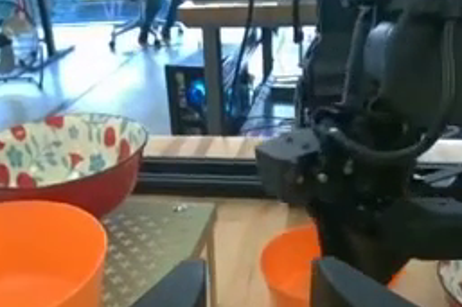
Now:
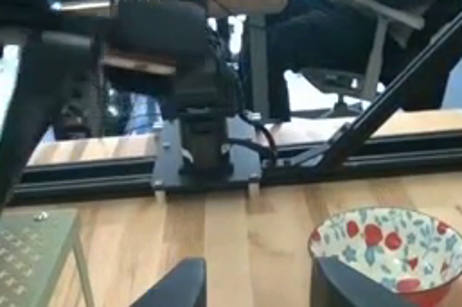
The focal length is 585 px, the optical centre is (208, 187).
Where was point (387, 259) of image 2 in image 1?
out of view
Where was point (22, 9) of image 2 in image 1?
moved
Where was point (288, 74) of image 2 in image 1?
hidden
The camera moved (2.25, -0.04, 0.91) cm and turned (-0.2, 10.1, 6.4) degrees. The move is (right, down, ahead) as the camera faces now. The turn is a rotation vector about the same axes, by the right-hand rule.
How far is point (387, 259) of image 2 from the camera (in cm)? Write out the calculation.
In image 1: out of view, so can't triangulate
Estimated depth ~ 50.8 cm
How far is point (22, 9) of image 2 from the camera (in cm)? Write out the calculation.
In image 1: it moved, so can't triangulate
Estimated depth ~ 22.1 cm
